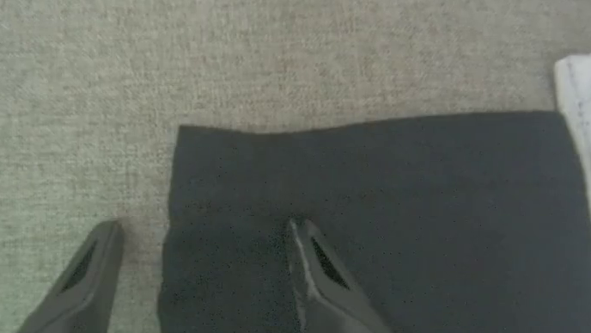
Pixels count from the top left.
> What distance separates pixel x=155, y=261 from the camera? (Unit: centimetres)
11.1 cm.
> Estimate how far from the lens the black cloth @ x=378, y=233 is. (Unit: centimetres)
12.2 cm.
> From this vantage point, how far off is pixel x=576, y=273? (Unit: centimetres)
13.0 cm.
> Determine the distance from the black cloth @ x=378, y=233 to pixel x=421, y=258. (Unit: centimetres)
1.3 cm.
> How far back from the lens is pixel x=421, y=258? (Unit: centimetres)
12.2 cm.
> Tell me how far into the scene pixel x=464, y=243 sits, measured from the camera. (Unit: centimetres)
12.5 cm.
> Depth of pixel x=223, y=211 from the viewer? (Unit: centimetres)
11.2 cm.
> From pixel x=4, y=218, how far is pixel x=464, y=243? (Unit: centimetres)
12.7 cm.
